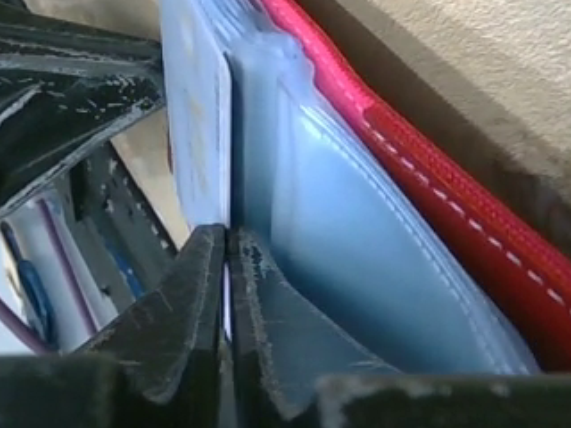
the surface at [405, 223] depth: 10.1 cm
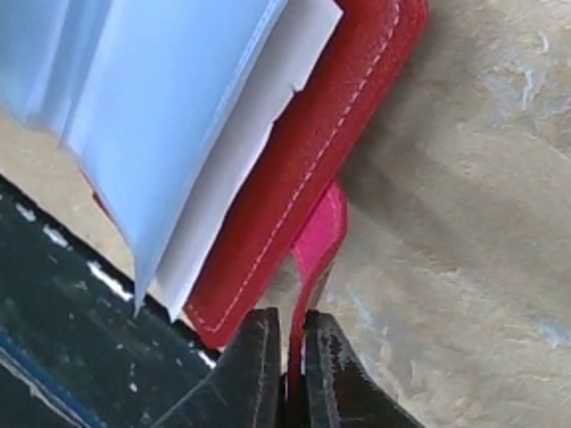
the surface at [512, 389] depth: 17.4 cm
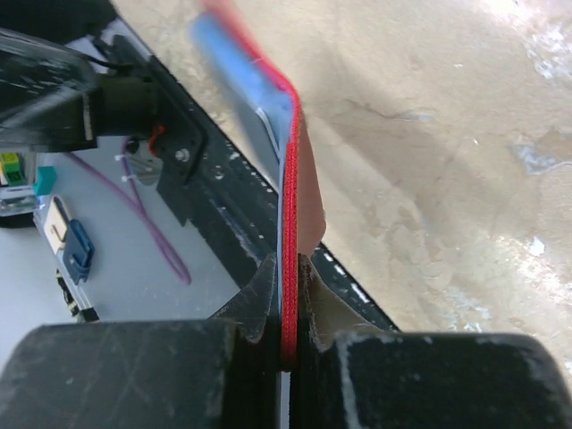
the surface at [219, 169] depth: 34.4 cm
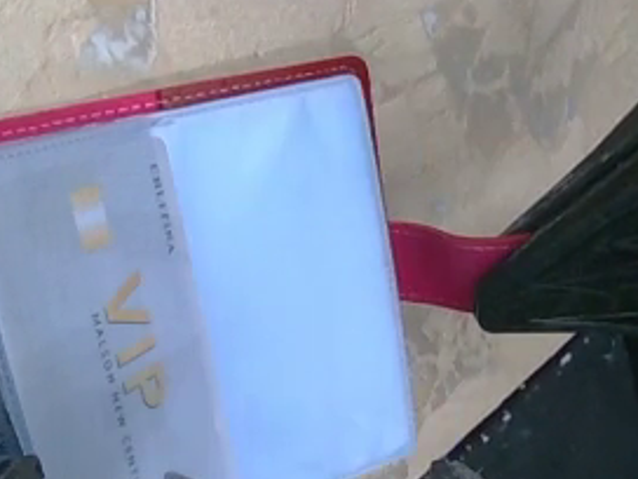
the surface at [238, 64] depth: 21.6 cm
